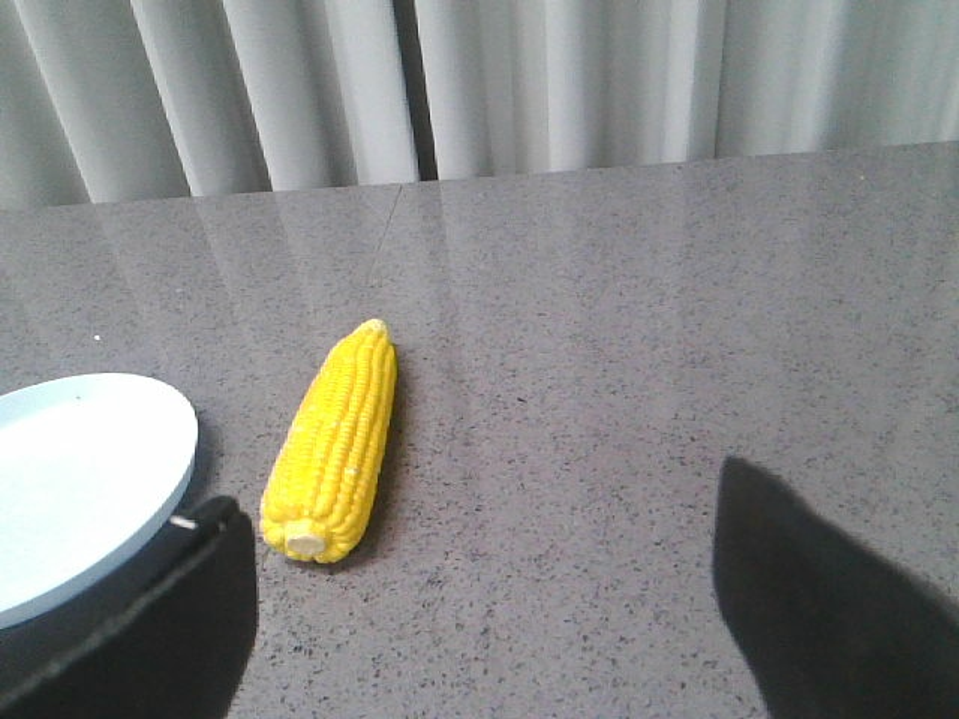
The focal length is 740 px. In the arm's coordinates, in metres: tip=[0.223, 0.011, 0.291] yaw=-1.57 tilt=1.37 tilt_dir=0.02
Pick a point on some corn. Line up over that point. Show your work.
Corn: at (321, 487)
Spot straight below the gripper: below the image
Offset right in the image ≈ -0.092 m
Offset up in the image ≈ 0.167 m
Image right, in the arm's axes = (cos(yaw), sin(yaw)) = (cos(-1.57), sin(-1.57)) = (0.001, -1.000)
Image up, in the arm's axes = (-sin(yaw), cos(yaw)) = (1.000, 0.001)
Move = offset right × image right + offset up × image up = -0.092 × (0.001, -1.000) + 0.167 × (1.000, 0.001) = (0.167, 0.092) m
Goal = tip + move = (0.223, 0.011) + (0.167, 0.092) = (0.390, 0.103) m
Length of the move = √(0.167² + 0.092²) = 0.191 m
Lined up before moving (within 0.02 m)? 0.191 ≥ 0.02, so no
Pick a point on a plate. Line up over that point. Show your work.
Plate: at (98, 448)
Spot straight below the gripper: below the image
Offset right in the image ≈ -0.249 m
Offset up in the image ≈ 0.254 m
Image right, in the arm's axes = (cos(yaw), sin(yaw)) = (cos(-1.57), sin(-1.57)) = (0.001, -1.000)
Image up, in the arm's axes = (-sin(yaw), cos(yaw)) = (1.000, 0.001)
Move = offset right × image right + offset up × image up = -0.249 × (0.001, -1.000) + 0.254 × (1.000, 0.001) = (0.254, 0.249) m
Goal = tip + move = (0.223, 0.011) + (0.254, 0.249) = (0.477, 0.260) m
Length of the move = √(0.254² + 0.249²) = 0.356 m
Lined up before moving (within 0.02 m)? 0.356 ≥ 0.02, so no
